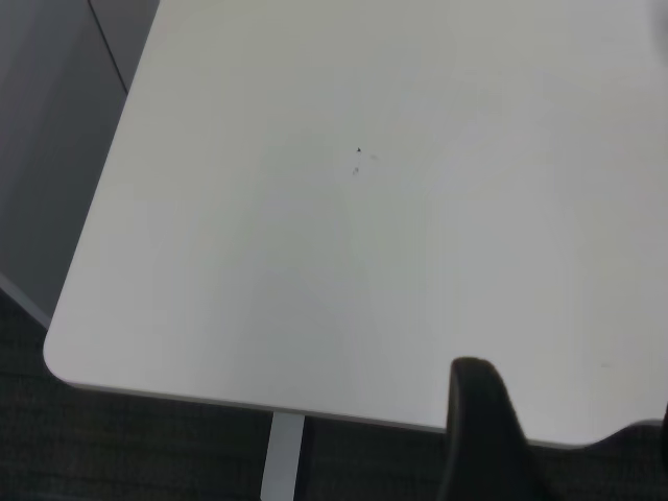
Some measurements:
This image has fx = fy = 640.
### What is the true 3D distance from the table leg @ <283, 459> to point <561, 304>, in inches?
about 38.4 in

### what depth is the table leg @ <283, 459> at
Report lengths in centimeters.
about 135.1 cm

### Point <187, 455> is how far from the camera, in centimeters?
about 137.1 cm

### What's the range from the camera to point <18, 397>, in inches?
about 56.4 in

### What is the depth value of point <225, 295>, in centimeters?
about 51.4 cm

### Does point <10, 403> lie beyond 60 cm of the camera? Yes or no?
yes

